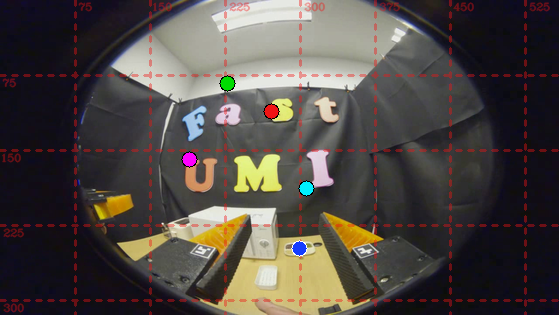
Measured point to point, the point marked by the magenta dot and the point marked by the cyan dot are 1.027 m apart.
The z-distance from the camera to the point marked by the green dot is 1.576 m.
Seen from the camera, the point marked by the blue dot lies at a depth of 0.613 m.
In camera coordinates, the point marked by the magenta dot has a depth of 1.046 m.
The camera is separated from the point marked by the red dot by 1.144 m.
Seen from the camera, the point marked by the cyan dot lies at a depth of 0.983 m.
